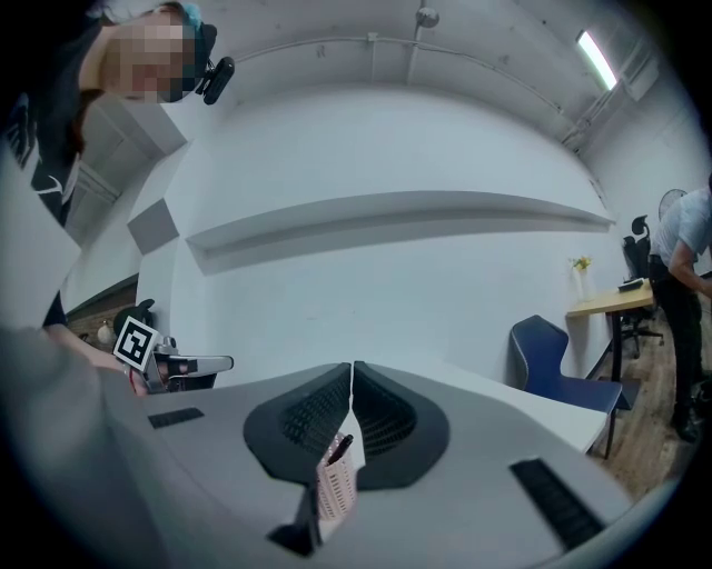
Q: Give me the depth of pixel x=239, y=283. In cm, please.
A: ~71.7 cm.
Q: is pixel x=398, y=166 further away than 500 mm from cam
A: Yes.
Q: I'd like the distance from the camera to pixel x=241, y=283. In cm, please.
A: ~71.7 cm.
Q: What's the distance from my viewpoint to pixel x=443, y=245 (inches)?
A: ~31.1 in.
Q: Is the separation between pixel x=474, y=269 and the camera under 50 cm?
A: No.
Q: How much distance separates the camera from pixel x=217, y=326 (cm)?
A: ~66.0 cm.
